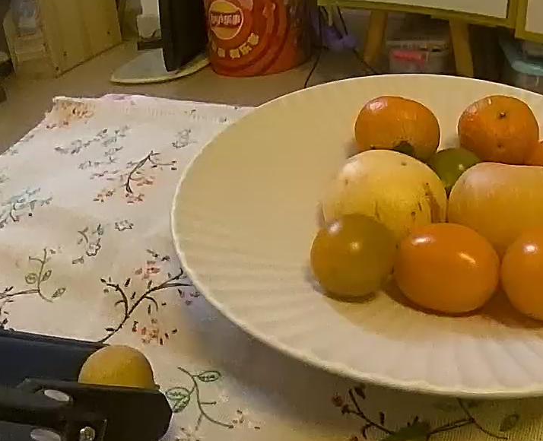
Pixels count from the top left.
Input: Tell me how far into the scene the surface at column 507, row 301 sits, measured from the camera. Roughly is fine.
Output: From the viewpoint of this photo, the surface at column 507, row 301 is 19 cm away.
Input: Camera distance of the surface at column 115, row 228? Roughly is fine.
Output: Seen from the camera, the surface at column 115, row 228 lies at a depth of 27 cm.
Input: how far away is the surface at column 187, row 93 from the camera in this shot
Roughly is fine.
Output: In this image, the depth of the surface at column 187, row 93 is roughly 131 cm.
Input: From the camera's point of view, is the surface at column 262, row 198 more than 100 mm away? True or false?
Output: True.
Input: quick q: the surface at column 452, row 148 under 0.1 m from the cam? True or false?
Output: False.
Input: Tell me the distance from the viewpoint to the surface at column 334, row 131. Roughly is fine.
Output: The depth of the surface at column 334, row 131 is 28 cm.
